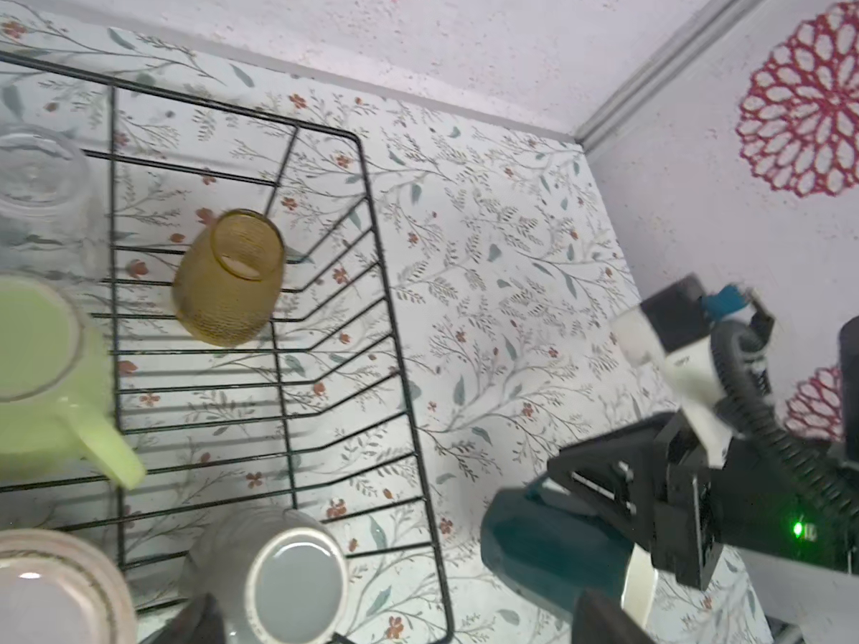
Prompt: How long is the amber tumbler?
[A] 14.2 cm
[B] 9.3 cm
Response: B

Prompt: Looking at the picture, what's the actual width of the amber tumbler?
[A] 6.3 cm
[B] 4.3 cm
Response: A

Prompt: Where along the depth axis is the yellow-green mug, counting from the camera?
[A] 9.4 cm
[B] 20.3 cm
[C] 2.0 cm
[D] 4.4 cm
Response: B

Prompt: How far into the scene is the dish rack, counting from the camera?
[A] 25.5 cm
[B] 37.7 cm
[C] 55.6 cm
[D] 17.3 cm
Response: B

